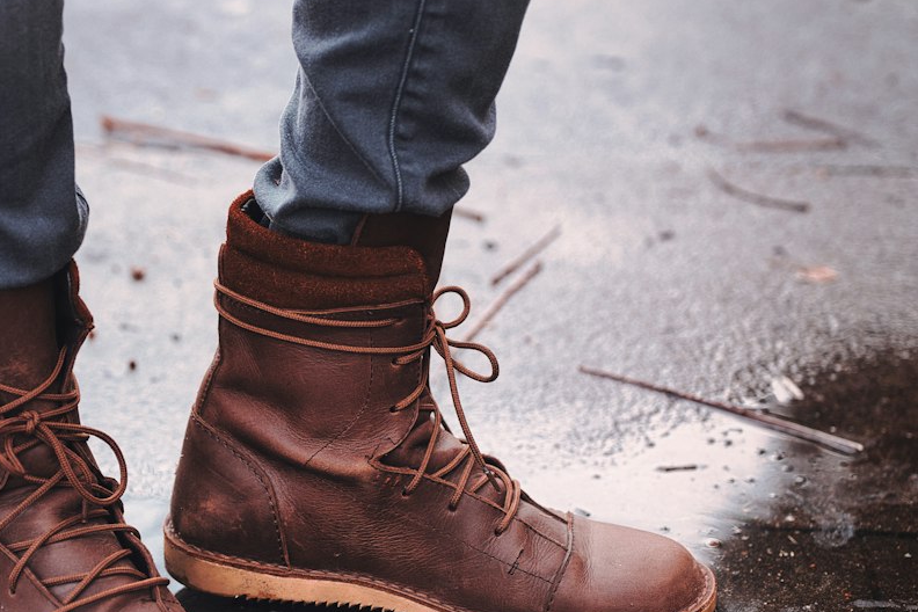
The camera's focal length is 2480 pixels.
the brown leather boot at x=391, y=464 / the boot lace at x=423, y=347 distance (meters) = 0.06
